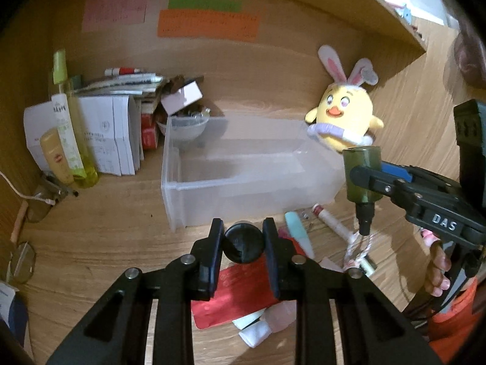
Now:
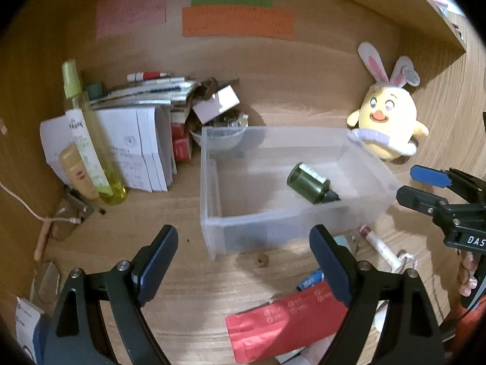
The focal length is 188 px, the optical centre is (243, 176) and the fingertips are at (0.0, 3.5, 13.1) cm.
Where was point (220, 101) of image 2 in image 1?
[185, 96]
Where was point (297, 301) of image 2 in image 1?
[251, 266]
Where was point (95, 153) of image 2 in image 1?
[74, 135]
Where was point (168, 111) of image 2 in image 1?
[139, 102]
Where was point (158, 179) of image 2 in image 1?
[127, 162]
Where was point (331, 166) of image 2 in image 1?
[287, 155]
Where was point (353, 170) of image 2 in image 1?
[308, 160]
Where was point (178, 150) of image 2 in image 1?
[146, 138]
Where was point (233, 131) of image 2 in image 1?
[195, 122]
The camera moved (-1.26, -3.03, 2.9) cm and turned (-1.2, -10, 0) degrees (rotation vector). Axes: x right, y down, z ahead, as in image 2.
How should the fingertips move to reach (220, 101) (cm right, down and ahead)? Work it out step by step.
In image 1: (185, 96)
Lens distortion: too large to triangulate
Estimated depth ≈ 28.3 cm
Right of the camera ≈ -3.7 cm
Down from the camera ≈ -12.0 cm
From the fingertips = (right, down, depth) − fingertips = (-3.7, -12.0, 28.3) − (0.0, 3.5, 13.1) = (-3.7, -15.5, 15.2) cm
Between the fingers? no
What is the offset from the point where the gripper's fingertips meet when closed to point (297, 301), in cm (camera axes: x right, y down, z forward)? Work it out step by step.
In image 1: (251, 266)
Lens distortion: too large to triangulate
Estimated depth ≈ 13.6 cm
Right of the camera ≈ 4.8 cm
Down from the camera ≈ 11.2 cm
From the fingertips = (right, down, depth) − fingertips = (4.8, 11.2, 13.6) − (0.0, 3.5, 13.1) = (4.8, 7.7, 0.5) cm
Between the fingers? no
